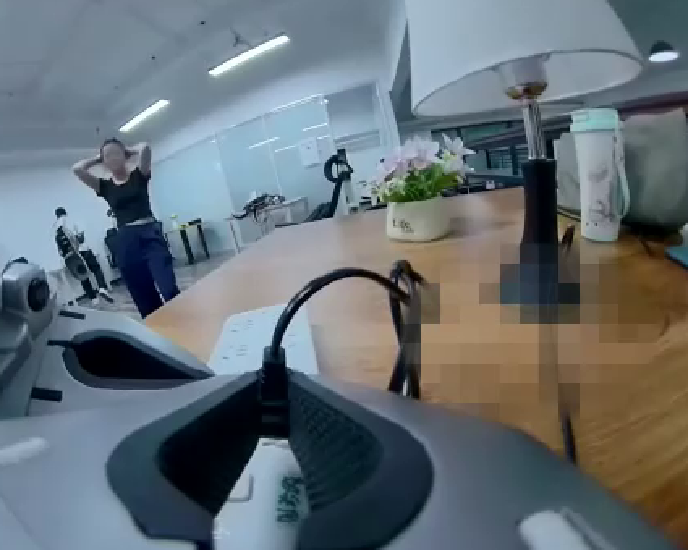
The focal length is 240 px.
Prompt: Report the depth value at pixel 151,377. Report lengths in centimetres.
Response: Looks like 11.1 cm.

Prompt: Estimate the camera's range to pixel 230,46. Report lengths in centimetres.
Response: Roughly 262.7 cm.

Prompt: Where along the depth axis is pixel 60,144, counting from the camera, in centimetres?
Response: 203.5 cm from the camera.

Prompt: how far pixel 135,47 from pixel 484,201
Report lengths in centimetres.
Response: Estimated: 443.6 cm.

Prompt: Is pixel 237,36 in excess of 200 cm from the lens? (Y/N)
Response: Y

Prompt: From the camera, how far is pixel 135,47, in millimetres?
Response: It's about 1735 mm away.

